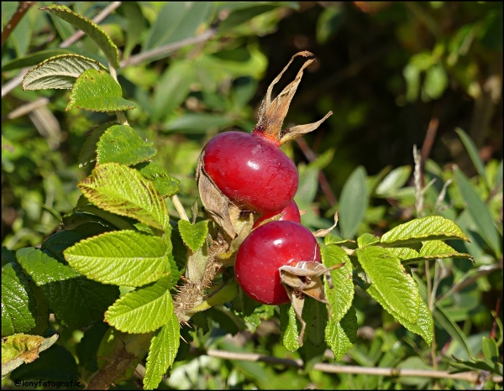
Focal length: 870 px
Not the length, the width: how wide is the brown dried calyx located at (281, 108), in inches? The brown dried calyx located at (281, 108) measures 0.7 in across.
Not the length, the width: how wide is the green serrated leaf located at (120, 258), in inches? The green serrated leaf located at (120, 258) measures 0.5 in across.
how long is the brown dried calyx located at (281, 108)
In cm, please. Taking its longest dimension, the brown dried calyx located at (281, 108) measures about 2.5 cm.
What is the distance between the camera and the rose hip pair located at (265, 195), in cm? Looking through the camera, the rose hip pair located at (265, 195) is about 23.1 cm away.
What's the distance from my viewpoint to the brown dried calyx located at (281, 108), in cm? From the lens, the brown dried calyx located at (281, 108) is about 23.7 cm away.
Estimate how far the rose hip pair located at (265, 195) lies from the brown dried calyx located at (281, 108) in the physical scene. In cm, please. A straight line from the brown dried calyx located at (281, 108) to the rose hip pair located at (265, 195) would be 2.5 cm long.
